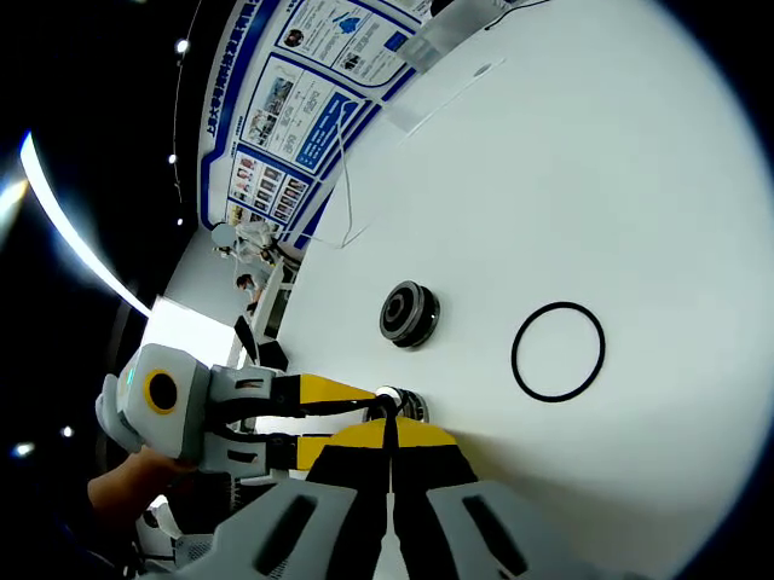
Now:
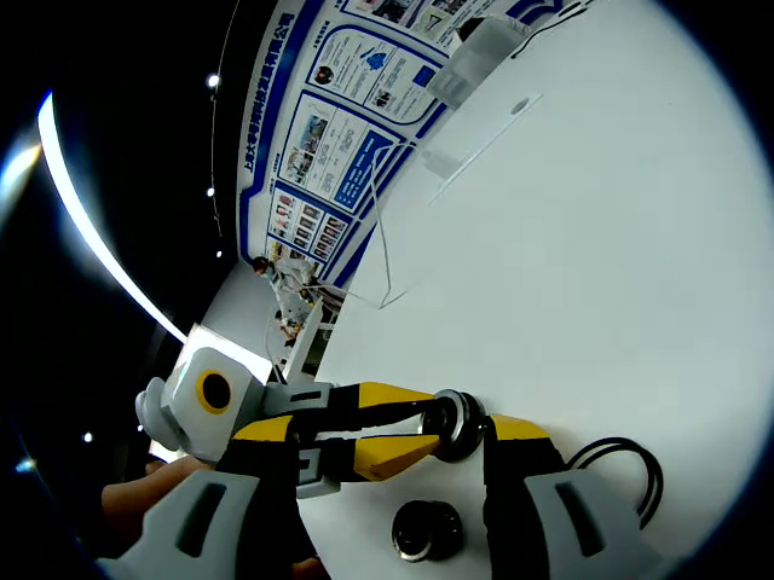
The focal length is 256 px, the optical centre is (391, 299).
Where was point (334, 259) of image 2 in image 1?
[294, 220]
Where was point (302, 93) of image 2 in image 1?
[270, 56]
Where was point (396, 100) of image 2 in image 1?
[364, 64]
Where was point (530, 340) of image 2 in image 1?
[474, 237]
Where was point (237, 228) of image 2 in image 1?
[198, 194]
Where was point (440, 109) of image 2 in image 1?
[409, 73]
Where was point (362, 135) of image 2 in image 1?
[327, 97]
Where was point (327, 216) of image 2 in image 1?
[288, 178]
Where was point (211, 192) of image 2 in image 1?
[172, 159]
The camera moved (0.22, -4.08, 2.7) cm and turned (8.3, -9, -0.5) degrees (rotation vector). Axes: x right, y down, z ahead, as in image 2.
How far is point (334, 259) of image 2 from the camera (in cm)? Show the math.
In image 1: (294, 220)
Lens distortion: too large to triangulate
Depth ≈ 357.4 cm
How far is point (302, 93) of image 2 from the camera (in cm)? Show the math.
In image 1: (270, 56)
Lens distortion: too large to triangulate
Depth ≈ 159.8 cm
